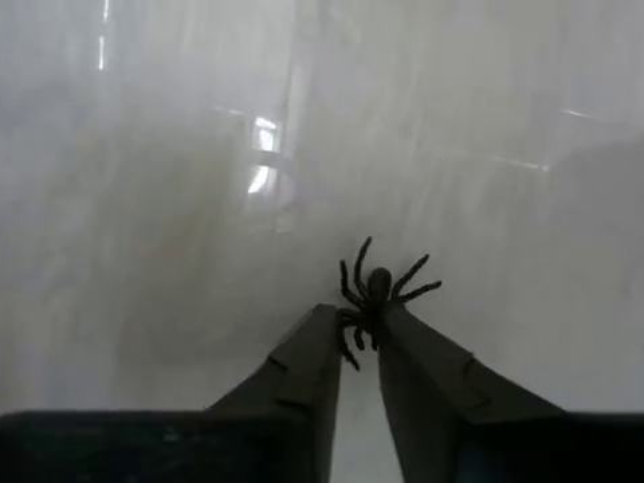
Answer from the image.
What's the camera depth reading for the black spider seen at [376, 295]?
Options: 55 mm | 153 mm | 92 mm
92 mm
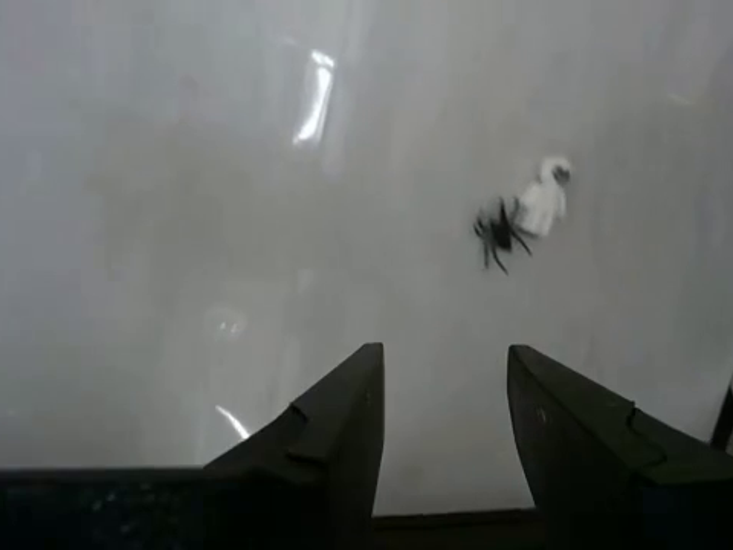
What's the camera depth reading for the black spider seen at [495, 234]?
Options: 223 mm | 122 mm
223 mm
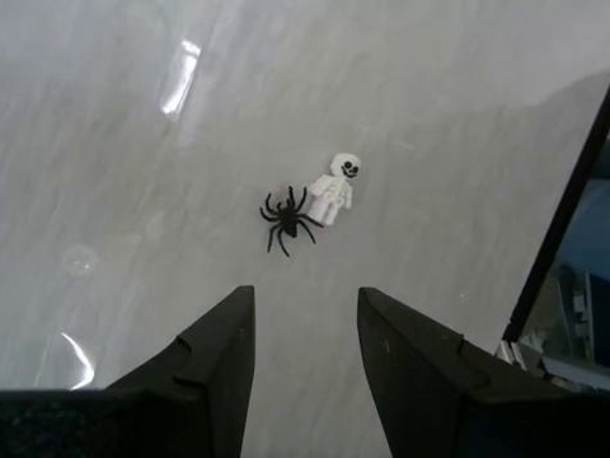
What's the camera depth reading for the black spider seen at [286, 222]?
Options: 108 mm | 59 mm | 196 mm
196 mm
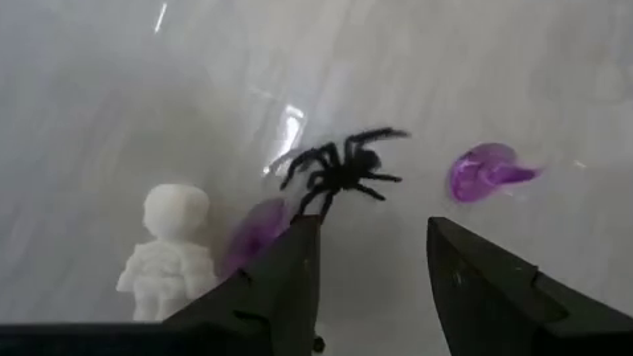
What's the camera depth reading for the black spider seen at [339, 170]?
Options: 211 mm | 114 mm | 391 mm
114 mm
